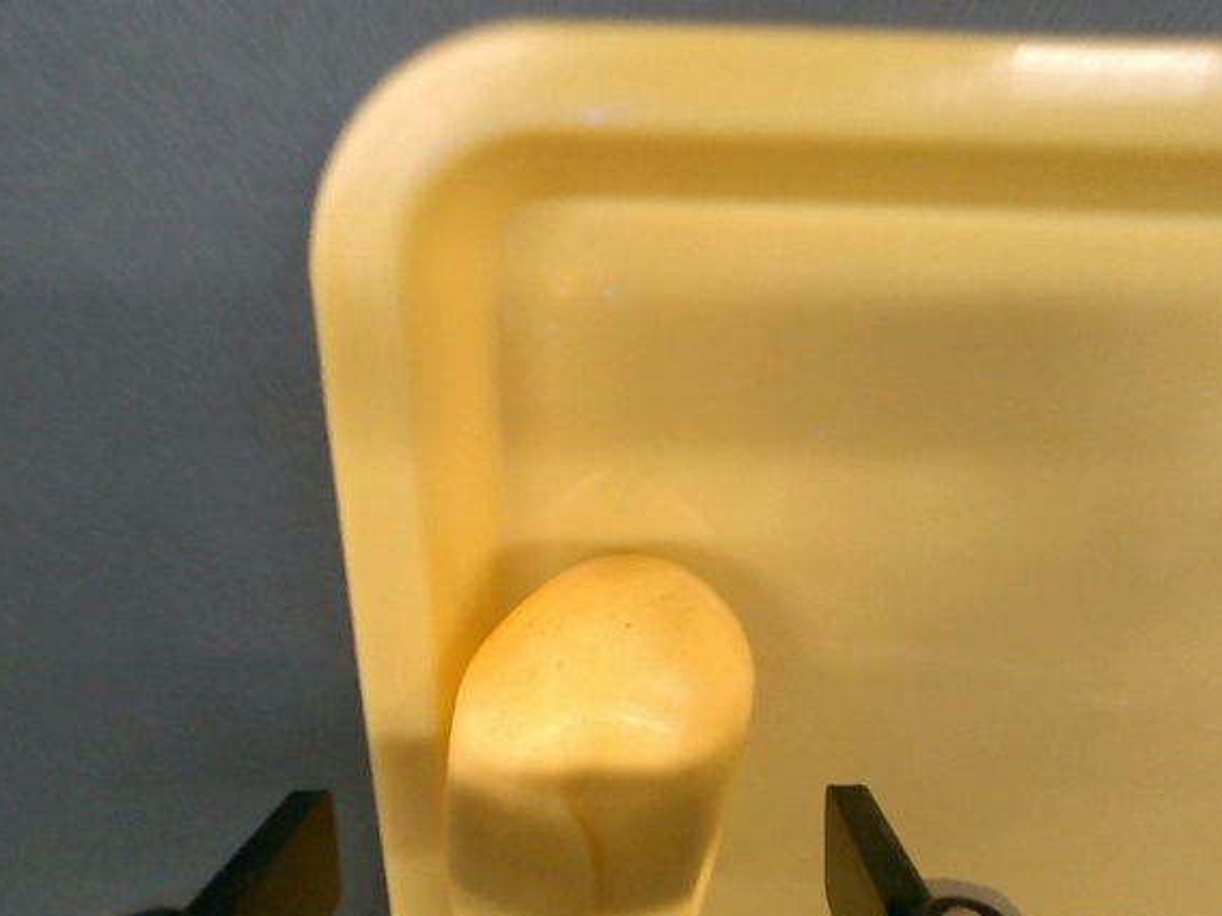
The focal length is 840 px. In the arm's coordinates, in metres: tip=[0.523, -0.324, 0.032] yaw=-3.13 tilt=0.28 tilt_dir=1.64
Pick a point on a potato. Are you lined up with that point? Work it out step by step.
Potato: at (598, 800)
Spot straight below the gripper: (583, 842)
Error right in the image: about 0.004 m
Error up in the image: about 0.018 m
Image right, in the arm's axes = (cos(yaw), sin(yaw)) = (cos(-3.13), sin(-3.13)) = (-1.000, -0.012)
Image up, in the arm's axes = (-sin(yaw), cos(yaw)) = (0.012, -1.000)
Move = error right * image right + error up * image up = 0.004 * (-1.000, -0.012) + 0.018 * (0.012, -1.000) = (-0.004, -0.018) m
Target = tip + move = (0.523, -0.324) + (-0.004, -0.018) = (0.519, -0.342) m
Distance to move = sqrt((-0.004)^2 + (-0.018)^2) = 0.018 m
Lined up (within 0.02 m)? 0.018 < 0.02, so yes
